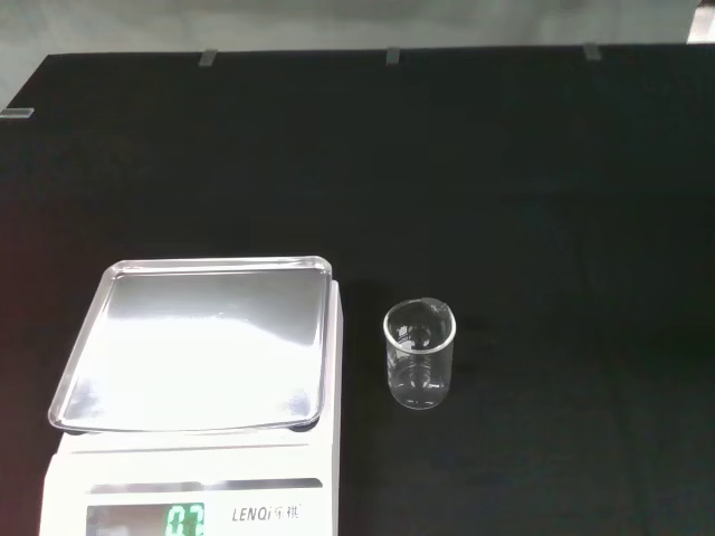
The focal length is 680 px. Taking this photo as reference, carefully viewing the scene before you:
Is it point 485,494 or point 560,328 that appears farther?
point 560,328

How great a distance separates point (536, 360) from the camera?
565 mm

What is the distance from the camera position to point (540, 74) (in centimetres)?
89.1

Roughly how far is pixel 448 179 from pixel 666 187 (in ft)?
0.735

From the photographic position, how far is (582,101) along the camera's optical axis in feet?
2.758

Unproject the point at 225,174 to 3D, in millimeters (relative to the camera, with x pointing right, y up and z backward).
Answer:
(-153, 107, -769)

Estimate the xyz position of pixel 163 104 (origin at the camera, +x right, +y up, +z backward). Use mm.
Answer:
(-254, 213, -885)

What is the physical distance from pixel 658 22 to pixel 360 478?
0.827 metres

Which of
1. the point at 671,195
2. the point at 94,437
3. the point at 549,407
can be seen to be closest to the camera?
the point at 94,437

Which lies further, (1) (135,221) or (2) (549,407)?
(1) (135,221)

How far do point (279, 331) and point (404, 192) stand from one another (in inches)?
10.98

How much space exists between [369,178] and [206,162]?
0.192 m

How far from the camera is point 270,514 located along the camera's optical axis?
0.434 meters

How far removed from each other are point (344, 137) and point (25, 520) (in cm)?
51.4

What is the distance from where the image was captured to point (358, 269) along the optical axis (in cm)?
65.0

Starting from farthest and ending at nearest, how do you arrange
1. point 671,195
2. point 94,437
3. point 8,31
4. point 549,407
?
point 8,31 → point 671,195 → point 549,407 → point 94,437

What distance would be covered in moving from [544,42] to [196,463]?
2.628 feet

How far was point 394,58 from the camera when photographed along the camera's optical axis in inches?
37.12

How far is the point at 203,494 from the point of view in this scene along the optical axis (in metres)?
0.441

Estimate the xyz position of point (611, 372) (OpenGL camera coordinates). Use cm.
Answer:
(20.2, -8.3, -55.3)

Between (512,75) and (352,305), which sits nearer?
(352,305)

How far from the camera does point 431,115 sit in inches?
32.84

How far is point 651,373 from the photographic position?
550 millimetres
